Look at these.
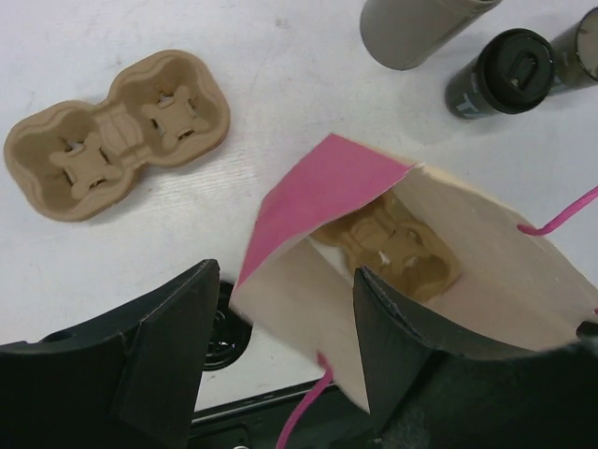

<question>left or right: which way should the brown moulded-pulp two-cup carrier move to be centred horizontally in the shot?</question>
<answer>right</answer>
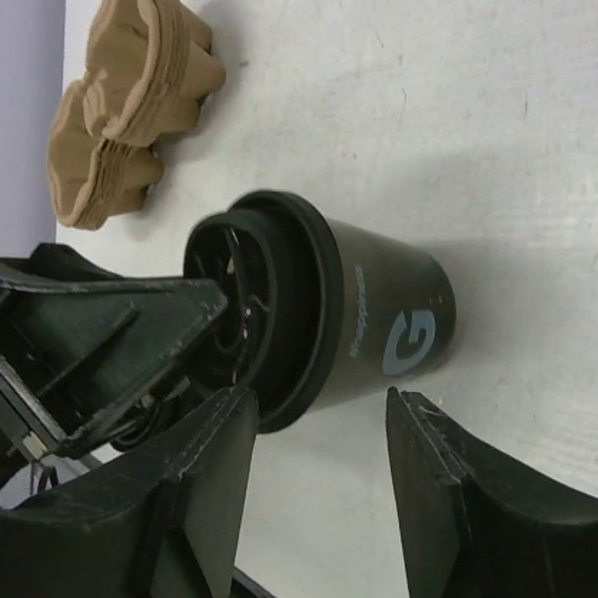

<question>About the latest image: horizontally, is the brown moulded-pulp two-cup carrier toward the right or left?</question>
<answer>left</answer>
